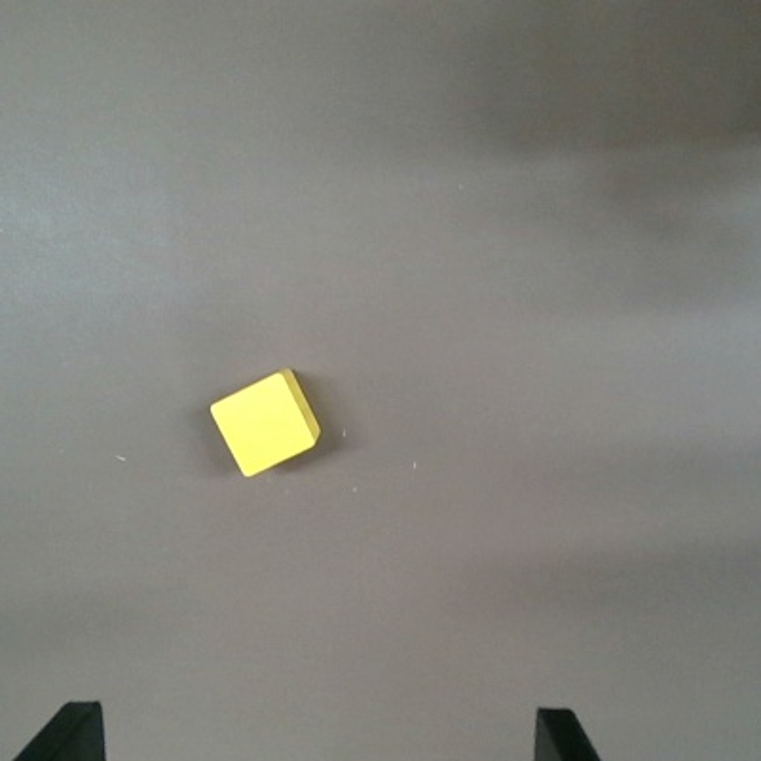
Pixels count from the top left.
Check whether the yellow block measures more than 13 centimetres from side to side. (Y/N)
N
